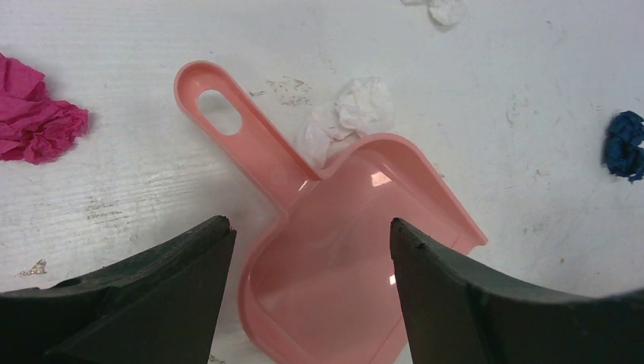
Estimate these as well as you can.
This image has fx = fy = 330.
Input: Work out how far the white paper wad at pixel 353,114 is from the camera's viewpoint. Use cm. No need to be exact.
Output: Roughly 20 centimetres.
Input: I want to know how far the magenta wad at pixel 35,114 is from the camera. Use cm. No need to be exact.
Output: The magenta wad at pixel 35,114 sits about 15 centimetres away.
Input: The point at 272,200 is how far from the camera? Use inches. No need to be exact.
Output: 7 inches from the camera.
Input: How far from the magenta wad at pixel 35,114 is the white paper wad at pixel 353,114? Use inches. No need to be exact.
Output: Roughly 6 inches.
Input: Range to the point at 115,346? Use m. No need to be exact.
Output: Roughly 0.07 metres from the viewpoint.
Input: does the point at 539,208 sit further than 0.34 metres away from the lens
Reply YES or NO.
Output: NO
